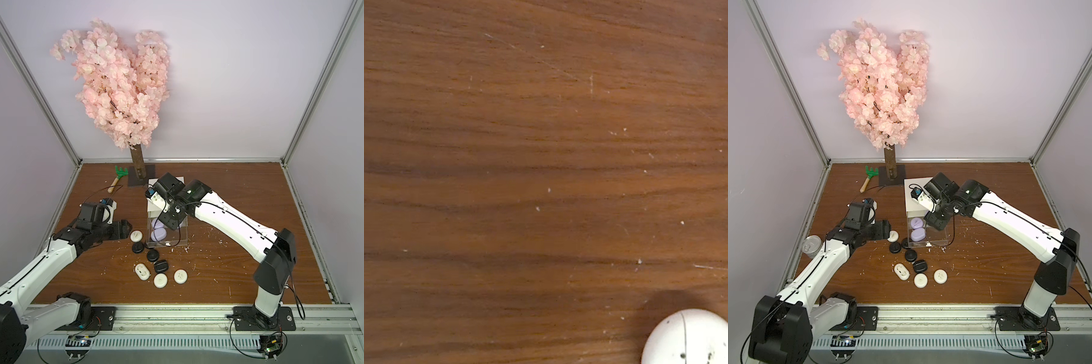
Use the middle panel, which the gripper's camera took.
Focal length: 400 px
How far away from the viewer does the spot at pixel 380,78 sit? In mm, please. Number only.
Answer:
216
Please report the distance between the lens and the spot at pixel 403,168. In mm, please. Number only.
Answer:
206
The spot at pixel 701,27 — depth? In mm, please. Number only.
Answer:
222
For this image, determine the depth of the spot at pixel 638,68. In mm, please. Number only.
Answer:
216
